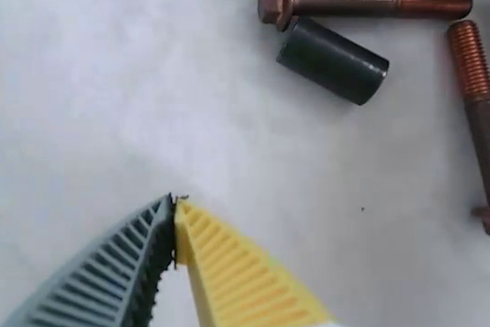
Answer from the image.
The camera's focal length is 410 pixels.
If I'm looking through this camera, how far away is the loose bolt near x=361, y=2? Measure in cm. 14.7 centimetres
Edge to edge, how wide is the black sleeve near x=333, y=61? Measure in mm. 18 millimetres
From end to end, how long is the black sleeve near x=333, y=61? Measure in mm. 35 millimetres
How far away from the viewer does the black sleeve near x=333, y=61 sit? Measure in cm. 14.0 centimetres
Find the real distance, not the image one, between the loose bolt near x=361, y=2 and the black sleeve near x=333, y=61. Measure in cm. 2.6 centimetres
